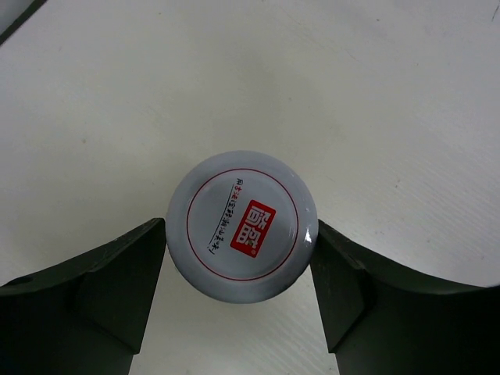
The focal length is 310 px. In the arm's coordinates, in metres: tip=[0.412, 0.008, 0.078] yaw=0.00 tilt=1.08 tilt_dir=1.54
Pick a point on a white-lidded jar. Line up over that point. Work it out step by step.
White-lidded jar: at (243, 226)
Going straight down, the gripper lands at: (234, 225)
Gap right in the image ≈ 0.002 m
Gap up in the image ≈ -0.003 m
Image right, in the arm's axes = (cos(yaw), sin(yaw)) = (cos(0.00), sin(0.00)) = (1.000, 0.000)
Image up, in the arm's axes = (-sin(yaw), cos(yaw)) = (0.000, 1.000)
Move = gap right × image right + gap up × image up = 0.002 × (1.000, 0.000) + (-0.003) × (0.000, 1.000) = (0.002, -0.003) m
Target = tip + move = (0.412, 0.008) + (0.002, -0.003) = (0.414, 0.005) m
Length of the move = √(0.002² + (-0.003)²) = 0.004 m
Lined up before moving (within 0.02 m)? 0.004 < 0.02, so yes
